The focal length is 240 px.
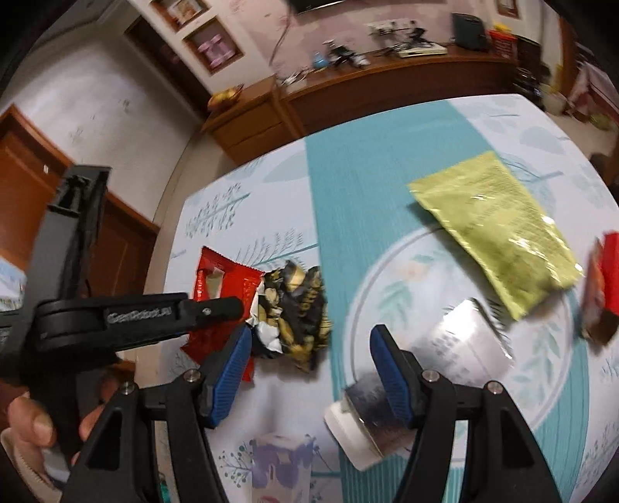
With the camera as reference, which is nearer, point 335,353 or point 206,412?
point 206,412

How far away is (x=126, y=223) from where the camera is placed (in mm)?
1570

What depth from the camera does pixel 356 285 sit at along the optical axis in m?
0.193

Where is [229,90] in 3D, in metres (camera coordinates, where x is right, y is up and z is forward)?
(-0.486, 1.050, 1.060)

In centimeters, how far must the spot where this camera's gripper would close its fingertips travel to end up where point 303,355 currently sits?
3.9

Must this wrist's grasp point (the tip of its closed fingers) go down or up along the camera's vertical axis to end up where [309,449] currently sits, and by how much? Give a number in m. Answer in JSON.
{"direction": "down", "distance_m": 0.103}

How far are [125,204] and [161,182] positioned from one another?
0.602 m

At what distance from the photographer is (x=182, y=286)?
0.935 feet

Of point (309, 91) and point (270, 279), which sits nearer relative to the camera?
point (270, 279)

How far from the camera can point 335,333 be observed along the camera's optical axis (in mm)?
183

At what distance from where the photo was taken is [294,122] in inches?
50.02

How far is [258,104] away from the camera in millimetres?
1049

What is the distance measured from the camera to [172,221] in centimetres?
174.0

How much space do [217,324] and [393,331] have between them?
128 millimetres

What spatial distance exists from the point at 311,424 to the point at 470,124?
0.371m

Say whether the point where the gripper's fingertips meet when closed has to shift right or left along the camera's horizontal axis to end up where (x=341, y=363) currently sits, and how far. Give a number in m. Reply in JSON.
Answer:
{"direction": "right", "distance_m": 0.022}

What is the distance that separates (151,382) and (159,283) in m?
0.713

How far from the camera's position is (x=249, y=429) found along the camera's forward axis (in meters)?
0.172

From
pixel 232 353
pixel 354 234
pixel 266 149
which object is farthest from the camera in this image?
pixel 266 149

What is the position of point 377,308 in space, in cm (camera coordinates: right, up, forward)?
(5.2, -3.2, 17.8)

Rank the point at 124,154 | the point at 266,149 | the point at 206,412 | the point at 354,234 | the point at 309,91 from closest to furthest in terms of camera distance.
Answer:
the point at 206,412 → the point at 354,234 → the point at 309,91 → the point at 266,149 → the point at 124,154

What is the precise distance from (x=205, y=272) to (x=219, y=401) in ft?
0.399

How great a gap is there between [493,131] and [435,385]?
30.5 centimetres

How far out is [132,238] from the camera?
1643 millimetres

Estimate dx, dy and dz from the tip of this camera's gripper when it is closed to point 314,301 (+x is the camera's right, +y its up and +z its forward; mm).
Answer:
(1, 12, 33)

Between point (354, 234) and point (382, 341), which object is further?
point (354, 234)

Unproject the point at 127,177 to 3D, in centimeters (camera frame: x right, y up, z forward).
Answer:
(-164.9, 80.8, 154.7)
